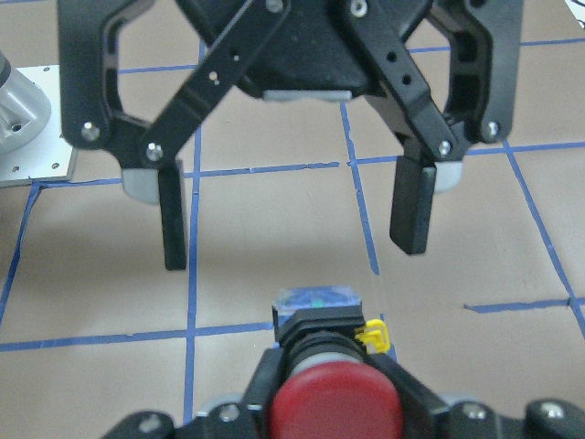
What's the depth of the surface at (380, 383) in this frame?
12.2 cm.

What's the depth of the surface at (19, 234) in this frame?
60.0 cm.

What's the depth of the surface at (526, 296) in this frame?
53.8 cm.

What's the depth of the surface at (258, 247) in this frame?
58.1 cm.

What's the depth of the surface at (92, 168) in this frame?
65.5 cm.

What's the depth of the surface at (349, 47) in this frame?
13.9 cm.

